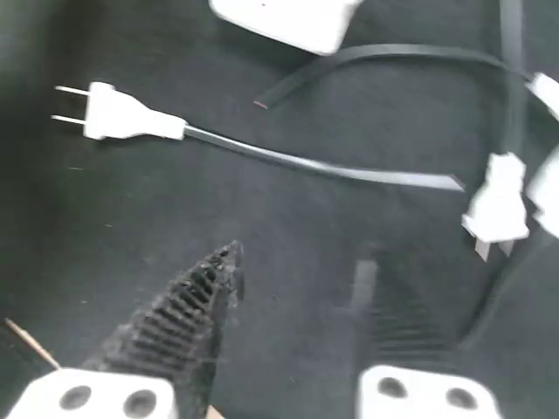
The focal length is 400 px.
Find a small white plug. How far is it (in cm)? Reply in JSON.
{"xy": [115, 115], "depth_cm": 18.2}
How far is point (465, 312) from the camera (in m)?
0.221
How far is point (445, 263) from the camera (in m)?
0.212
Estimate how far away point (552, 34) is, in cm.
17.8
